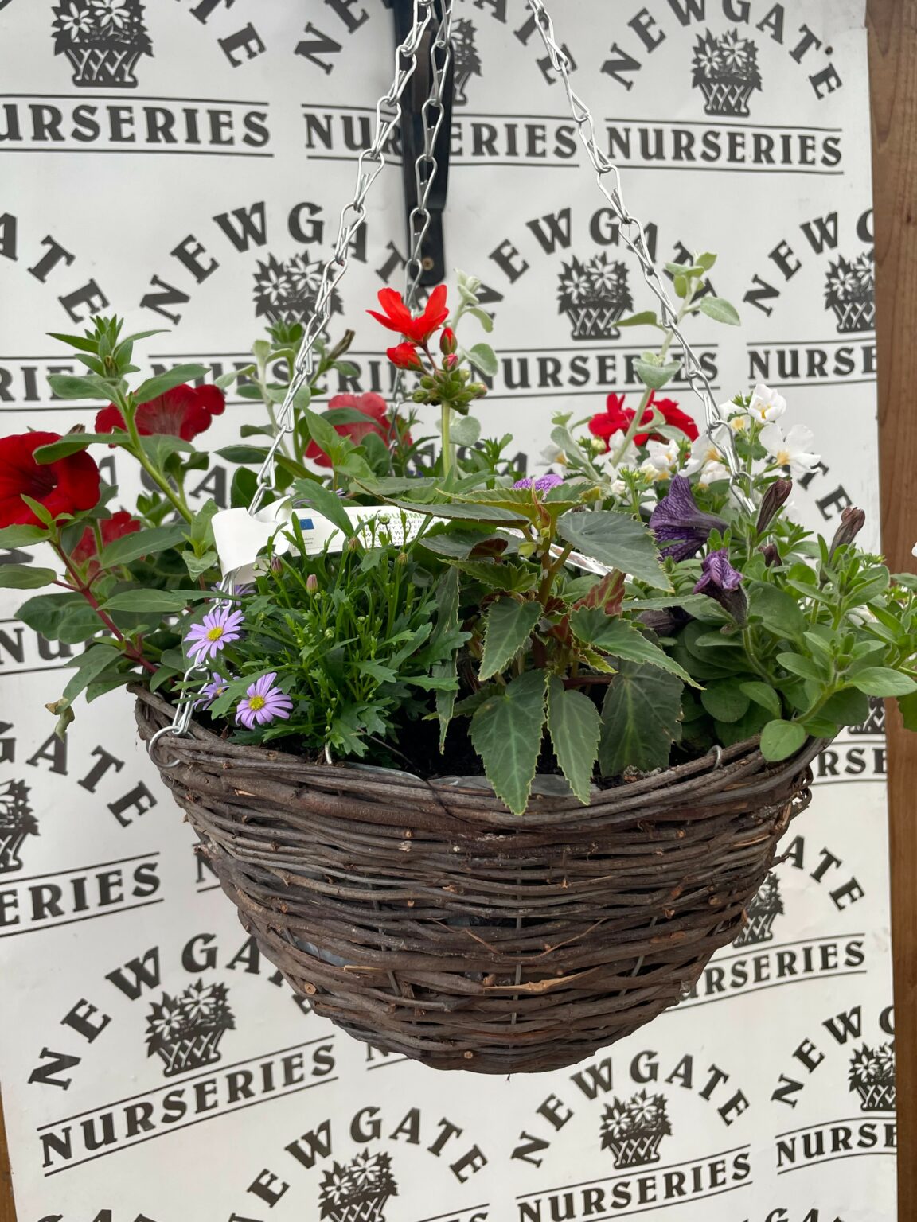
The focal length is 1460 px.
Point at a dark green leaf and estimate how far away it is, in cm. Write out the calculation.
Location: (511, 737)
Endpoints: (510, 809), (520, 675)
Span in the image = √((520 − 510)² + (809 − 675)²) = 134 px
Physical span ≈ 6.4 cm
Depth = focal length × physical span ÷ span in the image = 1460 × 6.4 ÷ 134 = 69.7 cm
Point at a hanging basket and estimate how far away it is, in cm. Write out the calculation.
Location: (483, 889)
Endpoints: (214, 870), (743, 909)
Span in the image = √((743 − 214)² + (909 − 870)²) = 530 px
Physical span ≈ 26.6 cm
Depth = focal length × physical span ÷ span in the image = 1460 × 26.6 ÷ 530 = 73.3 cm
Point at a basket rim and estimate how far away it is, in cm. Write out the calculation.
Location: (481, 802)
Endpoints: (153, 758), (784, 792)
Span in the image = √((784 − 153)² + (792 − 758)²) = 632 px
Physical span ≈ 30.4 cm
Depth = focal length × physical span ÷ span in the image = 1460 × 30.4 ÷ 632 = 70.2 cm
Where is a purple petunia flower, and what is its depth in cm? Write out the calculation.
Location: (681, 522)
Endpoints: (674, 476), (688, 558)
Span in the image = √((688 − 674)² + (558 − 476)²) = 83 px
Physical span ≈ 4.6 cm
Depth = focal length × physical span ÷ span in the image = 1460 × 4.6 ÷ 83 = 80.9 cm
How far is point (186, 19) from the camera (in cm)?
109.6
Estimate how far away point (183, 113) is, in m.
1.10
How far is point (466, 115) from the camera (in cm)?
118.7
